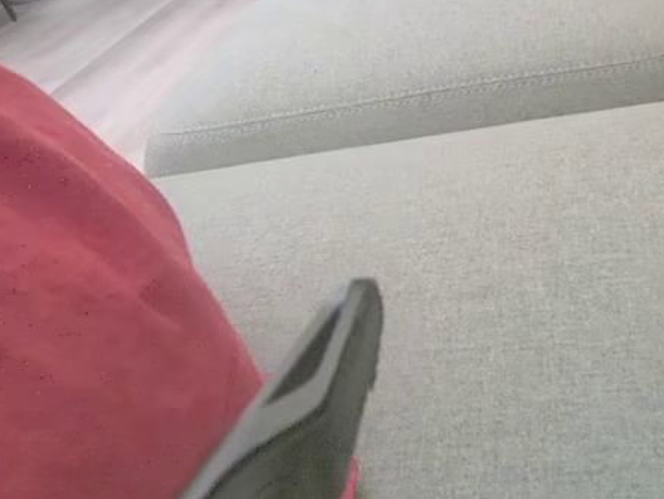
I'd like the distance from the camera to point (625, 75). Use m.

0.558 metres

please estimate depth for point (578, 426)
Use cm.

22.4 centimetres

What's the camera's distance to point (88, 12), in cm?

297.6 centimetres

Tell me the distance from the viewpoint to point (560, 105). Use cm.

57.7 centimetres

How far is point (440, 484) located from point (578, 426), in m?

0.047 metres

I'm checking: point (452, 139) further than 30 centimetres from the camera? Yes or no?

yes

